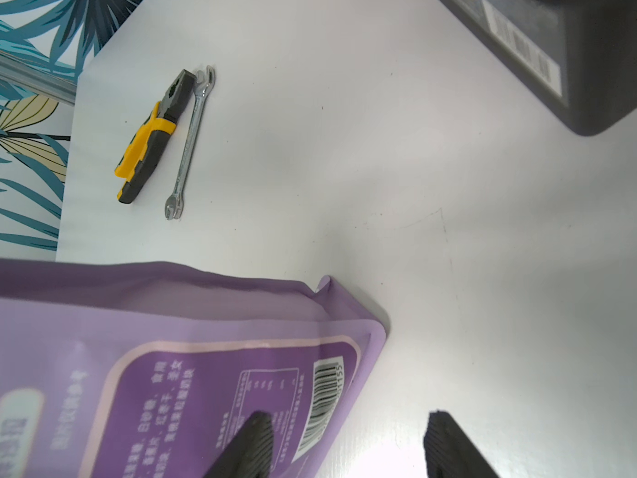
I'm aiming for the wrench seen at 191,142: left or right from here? left
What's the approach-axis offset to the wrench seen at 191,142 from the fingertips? 0.267 m
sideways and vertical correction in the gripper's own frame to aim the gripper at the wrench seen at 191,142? left: 0.164 m, up: 0.040 m
